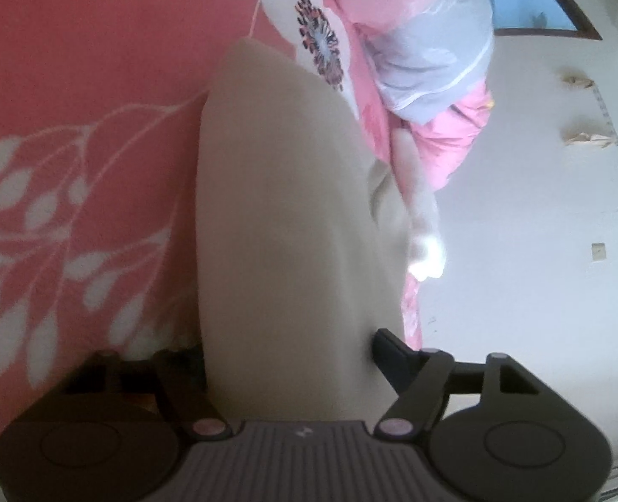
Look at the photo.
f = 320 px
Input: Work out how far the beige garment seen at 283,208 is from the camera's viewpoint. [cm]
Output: 11.1 cm
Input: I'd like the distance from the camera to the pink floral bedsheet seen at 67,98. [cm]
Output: 7.9 cm
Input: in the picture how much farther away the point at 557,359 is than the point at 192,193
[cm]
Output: 96.2 cm
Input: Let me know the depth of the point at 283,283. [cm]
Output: 10.5 cm
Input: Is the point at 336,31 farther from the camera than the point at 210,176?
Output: yes
